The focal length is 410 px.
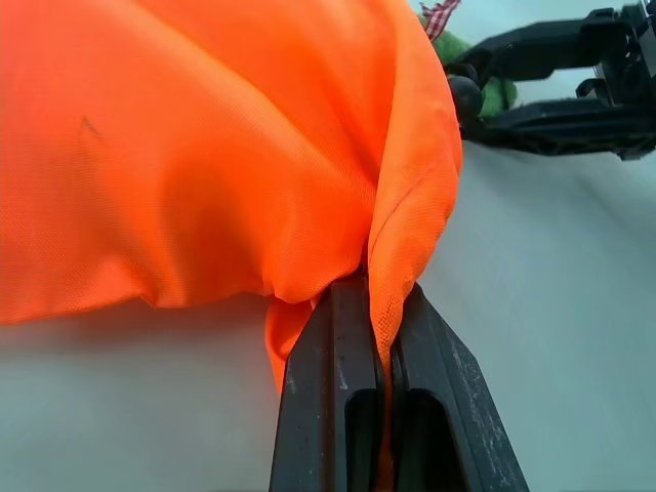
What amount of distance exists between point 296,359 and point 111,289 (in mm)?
50

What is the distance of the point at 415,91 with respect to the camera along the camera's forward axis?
88 millimetres

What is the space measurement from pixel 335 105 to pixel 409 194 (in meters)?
0.035

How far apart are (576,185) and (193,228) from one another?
19.8 cm

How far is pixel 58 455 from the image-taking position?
0.250ft

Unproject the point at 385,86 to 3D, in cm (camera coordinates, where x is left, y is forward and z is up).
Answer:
(-1.4, 9.7, 3.9)

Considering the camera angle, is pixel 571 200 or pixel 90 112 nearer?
pixel 90 112

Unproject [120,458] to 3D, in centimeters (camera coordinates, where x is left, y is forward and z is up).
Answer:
(4.1, 8.0, -4.2)

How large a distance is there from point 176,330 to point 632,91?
19.8 cm

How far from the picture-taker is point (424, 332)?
0.220 feet

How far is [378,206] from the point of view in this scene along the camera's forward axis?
7.8cm

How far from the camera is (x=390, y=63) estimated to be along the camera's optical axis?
9.7 cm

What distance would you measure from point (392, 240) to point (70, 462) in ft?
0.244

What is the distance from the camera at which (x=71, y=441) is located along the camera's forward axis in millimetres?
78

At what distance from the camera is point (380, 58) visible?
0.322 ft

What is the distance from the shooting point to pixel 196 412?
87 millimetres

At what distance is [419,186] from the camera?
79 mm

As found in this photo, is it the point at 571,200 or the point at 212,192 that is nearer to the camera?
the point at 212,192

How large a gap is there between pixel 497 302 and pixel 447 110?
78mm

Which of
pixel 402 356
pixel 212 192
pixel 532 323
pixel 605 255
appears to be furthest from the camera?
pixel 605 255

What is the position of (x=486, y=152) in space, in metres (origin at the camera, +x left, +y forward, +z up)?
(-0.073, 0.187, 0.044)

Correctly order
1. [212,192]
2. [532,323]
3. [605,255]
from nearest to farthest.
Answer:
[212,192]
[532,323]
[605,255]
